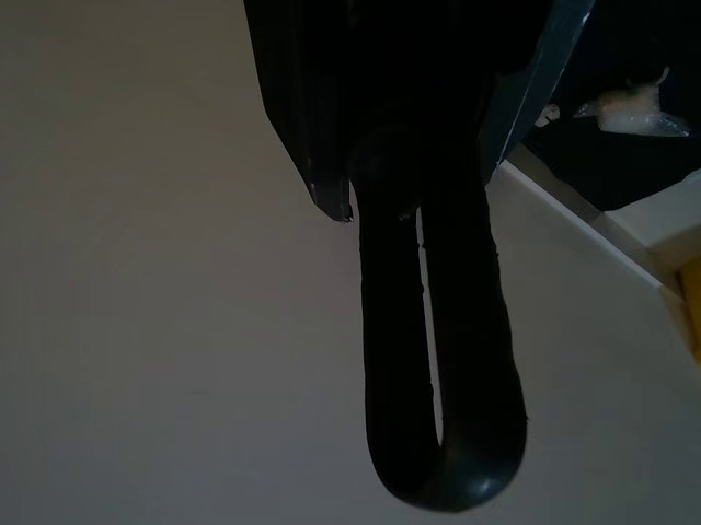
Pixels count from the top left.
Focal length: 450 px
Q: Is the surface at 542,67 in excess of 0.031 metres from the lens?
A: Yep.
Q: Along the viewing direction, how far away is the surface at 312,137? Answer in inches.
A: 2.7 inches.
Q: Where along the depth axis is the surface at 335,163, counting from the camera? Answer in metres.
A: 0.074 metres.
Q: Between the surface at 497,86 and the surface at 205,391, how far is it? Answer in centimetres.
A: 33.4 centimetres.
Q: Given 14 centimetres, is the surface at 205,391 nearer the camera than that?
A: Nope.
